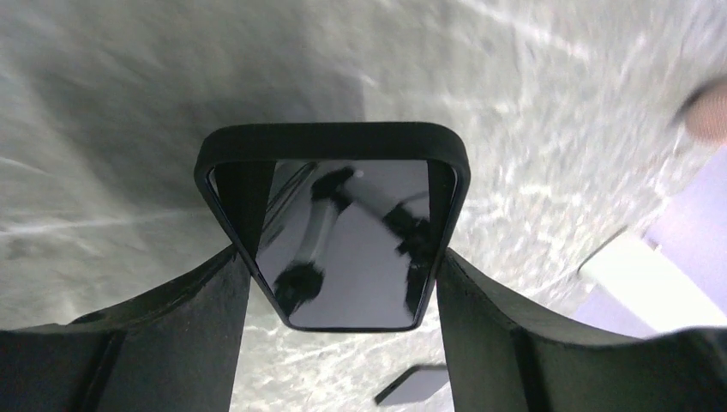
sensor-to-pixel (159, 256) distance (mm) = 143
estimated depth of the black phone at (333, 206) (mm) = 105
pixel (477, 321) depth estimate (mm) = 94
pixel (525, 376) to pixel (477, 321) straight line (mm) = 27
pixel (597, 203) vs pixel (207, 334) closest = pixel (207, 334)
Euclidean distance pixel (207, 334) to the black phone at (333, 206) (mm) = 48
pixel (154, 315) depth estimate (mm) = 76
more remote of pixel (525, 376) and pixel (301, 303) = pixel (301, 303)
